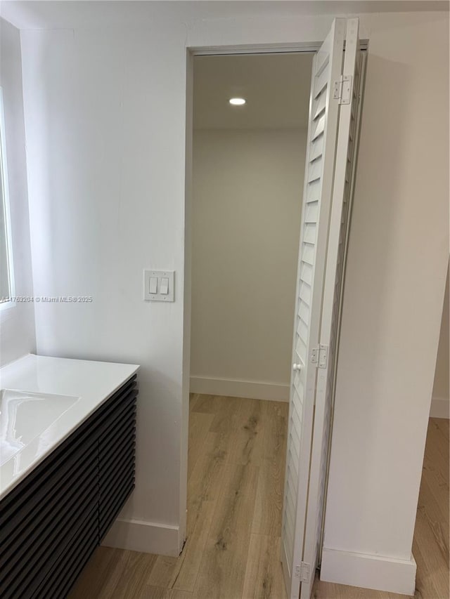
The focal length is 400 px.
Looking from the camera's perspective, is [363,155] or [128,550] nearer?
[363,155]

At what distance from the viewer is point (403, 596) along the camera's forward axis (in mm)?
1689

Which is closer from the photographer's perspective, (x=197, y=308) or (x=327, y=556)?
(x=327, y=556)

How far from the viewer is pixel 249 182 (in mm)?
3195

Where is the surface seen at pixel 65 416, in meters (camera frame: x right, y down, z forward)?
(-0.50, 0.37, 1.27)

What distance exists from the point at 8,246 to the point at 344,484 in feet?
5.59

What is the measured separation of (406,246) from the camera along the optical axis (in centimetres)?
148

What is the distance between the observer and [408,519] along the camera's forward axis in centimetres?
167

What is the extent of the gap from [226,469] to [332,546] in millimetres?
900

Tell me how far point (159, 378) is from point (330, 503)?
2.94 ft

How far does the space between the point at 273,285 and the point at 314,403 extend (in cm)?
194

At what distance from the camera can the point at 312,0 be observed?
4.29 feet

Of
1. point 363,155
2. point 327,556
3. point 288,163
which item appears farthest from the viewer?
point 288,163

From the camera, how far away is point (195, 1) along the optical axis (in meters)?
1.35

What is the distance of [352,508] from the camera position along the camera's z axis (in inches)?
66.7

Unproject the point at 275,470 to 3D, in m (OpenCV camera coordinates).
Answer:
(0.31, 1.07, 2.52)

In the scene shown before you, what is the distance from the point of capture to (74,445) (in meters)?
1.24

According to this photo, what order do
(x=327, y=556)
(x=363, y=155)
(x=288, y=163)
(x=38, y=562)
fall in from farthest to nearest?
(x=288, y=163) → (x=327, y=556) → (x=363, y=155) → (x=38, y=562)

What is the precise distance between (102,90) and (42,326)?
3.35ft

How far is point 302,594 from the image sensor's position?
1.56 metres

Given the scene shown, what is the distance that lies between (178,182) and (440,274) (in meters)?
1.05

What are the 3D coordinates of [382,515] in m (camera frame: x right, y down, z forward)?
(0.66, 0.90, 1.68)
